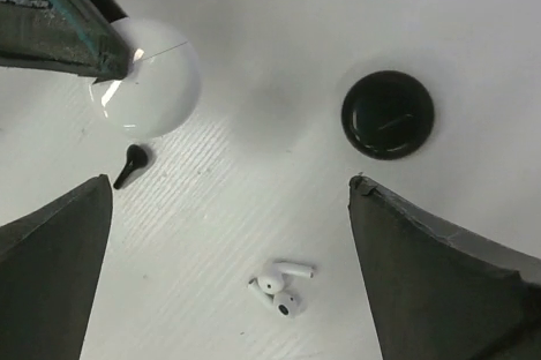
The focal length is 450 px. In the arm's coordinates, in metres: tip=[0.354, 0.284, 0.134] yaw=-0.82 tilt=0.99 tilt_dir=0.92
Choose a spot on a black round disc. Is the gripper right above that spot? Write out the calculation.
Black round disc: at (388, 115)
Spot straight below the gripper: (282, 178)
Gap right in the image ≈ 0.060 m
Gap up in the image ≈ 0.033 m
Image right, in the arm's axes = (cos(yaw), sin(yaw)) = (cos(-0.82), sin(-0.82)) = (0.682, -0.731)
Image up, in the arm's axes = (-sin(yaw), cos(yaw)) = (0.731, 0.682)
Move = gap right × image right + gap up × image up = 0.060 × (0.682, -0.731) + 0.033 × (0.731, 0.682) = (0.065, -0.021) m
New position = tip + move = (0.354, 0.284) + (0.065, -0.021) = (0.419, 0.263) m
Distance to move = √(0.065² + (-0.021)²) = 0.068 m
Lined up (within 0.02 m)? 0.068 ≥ 0.02, so no
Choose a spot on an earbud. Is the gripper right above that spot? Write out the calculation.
Earbud: at (272, 283)
Spot straight below the gripper: (282, 178)
Gap right in the image ≈ -0.006 m
Gap up in the image ≈ -0.061 m
Image right, in the arm's axes = (cos(yaw), sin(yaw)) = (cos(-0.82), sin(-0.82)) = (0.682, -0.731)
Image up, in the arm's axes = (-sin(yaw), cos(yaw)) = (0.731, 0.682)
Move = gap right × image right + gap up × image up = -0.006 × (0.682, -0.731) + (-0.061) × (0.731, 0.682) = (-0.049, -0.037) m
New position = tip + move = (0.354, 0.284) + (-0.049, -0.037) = (0.305, 0.247) m
Distance to move = √((-0.049)² + (-0.037)²) = 0.061 m
Lined up (within 0.02 m)? 0.061 ≥ 0.02, so no
